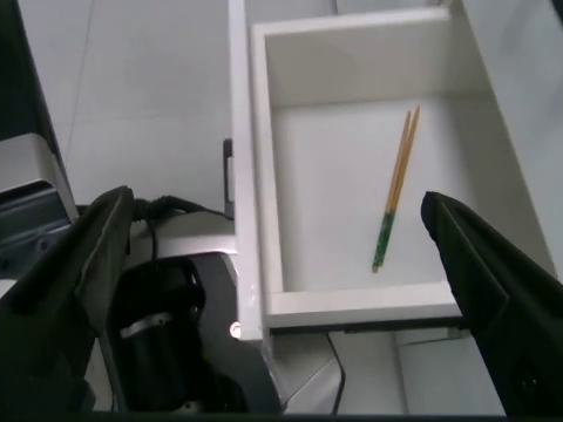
**Question:** Using depth, how far is pixel x=107, y=65 from the chopsticks located at x=393, y=186?
1) 1004 millimetres 2) 714 millimetres
**Answer:** 1

**Question:** is pixel x=223, y=335 closer than 1000 millimetres to the camera
1) No 2) Yes
**Answer:** 2

**Question:** Pixel x=135, y=97 and pixel x=223, y=335: distance?
1) 785 millimetres 2) 1604 millimetres 3) 3278 millimetres
**Answer:** 1

**Question:** Relative to the camera, is pixel x=252, y=366 farther off than pixel x=135, y=97?
1) No 2) Yes
**Answer:** 1

**Question:** what is distance of the chopsticks located at x=393, y=186 to the camera
1) 511 millimetres 2) 792 millimetres
**Answer:** 1

**Question:** As seen in the photo, which lies farther from the camera: pixel x=161, y=254 or pixel x=477, y=104?
1) pixel x=161, y=254 2) pixel x=477, y=104
**Answer:** 1

**Question:** From this vantage point, how far off is pixel x=283, y=320?
1) 374 millimetres 2) 891 millimetres 3) 242 millimetres 4) 577 millimetres
**Answer:** 1

